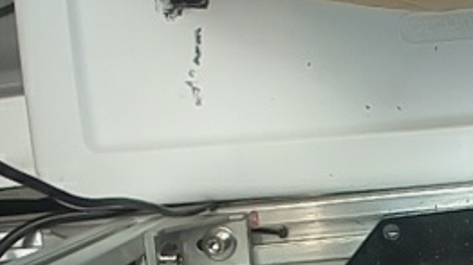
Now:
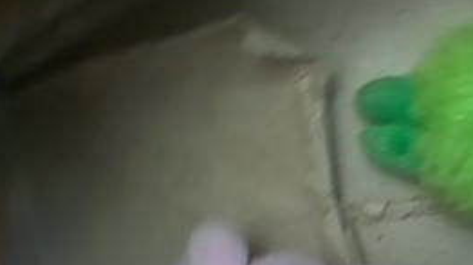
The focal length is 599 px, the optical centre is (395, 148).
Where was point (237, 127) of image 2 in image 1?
out of view
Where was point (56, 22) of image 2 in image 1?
out of view
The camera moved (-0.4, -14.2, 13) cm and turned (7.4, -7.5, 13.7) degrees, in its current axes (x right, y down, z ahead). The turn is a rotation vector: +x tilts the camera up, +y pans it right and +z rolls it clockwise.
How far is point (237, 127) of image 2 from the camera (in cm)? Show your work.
Match in image 1: out of view, so can't triangulate
Estimated depth ≈ 14.6 cm
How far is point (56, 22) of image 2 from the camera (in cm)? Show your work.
Match in image 1: out of view, so can't triangulate
Estimated depth ≈ 14.2 cm
